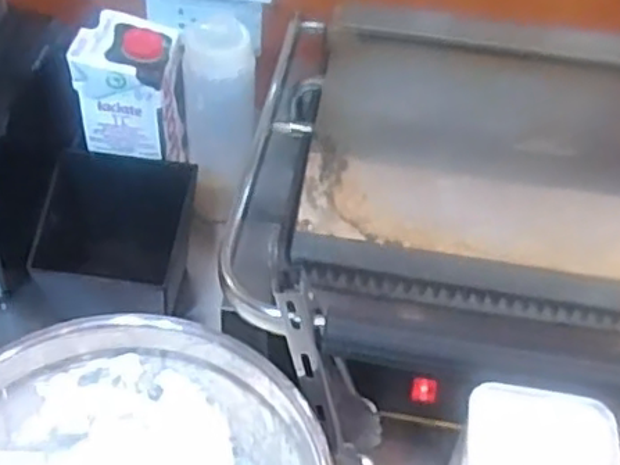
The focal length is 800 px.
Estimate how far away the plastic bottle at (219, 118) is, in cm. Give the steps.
Edges: (219, 15), (219, 222)
Real size ≈ 18.3 cm
Size in the image = 222 − 15 = 207 px
Depth = focal length × real size ÷ size in the image = 800 × 18.3 ÷ 207 = 70.7 cm
